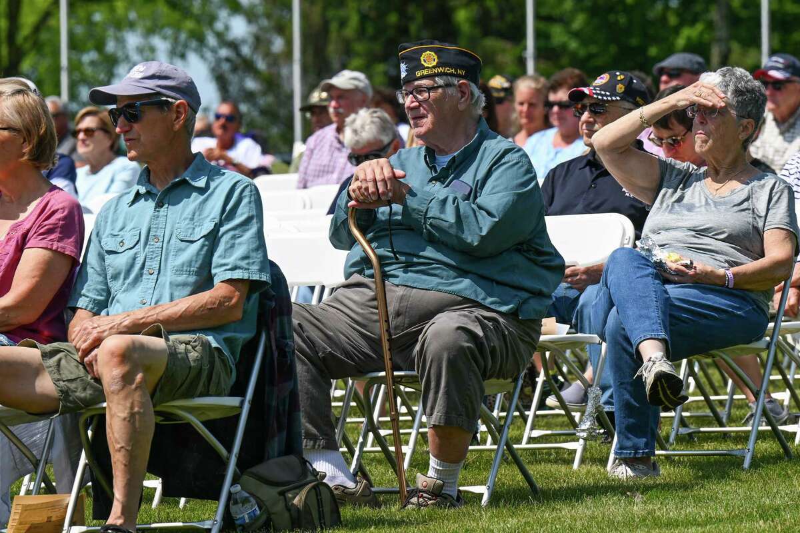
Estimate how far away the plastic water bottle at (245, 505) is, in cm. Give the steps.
Endpoints: (233, 485), (251, 529)
True span ~ 17.0 cm
Span in the image = sqrt((251 - 233)**2 + (529 - 485)**2) = 48 px
Focal length ~ 2650 px
Depth = focal length * true span / span in the image = 2650 * 17.0 / 48 = 938.5 cm
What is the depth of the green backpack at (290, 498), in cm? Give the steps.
Endpoints: (241, 489), (331, 489)
True span ~ 31.7 cm
Span in the image = 331 - 241 = 90 px
Depth = focal length * true span / span in the image = 2650 * 31.7 / 90 = 933.4 cm
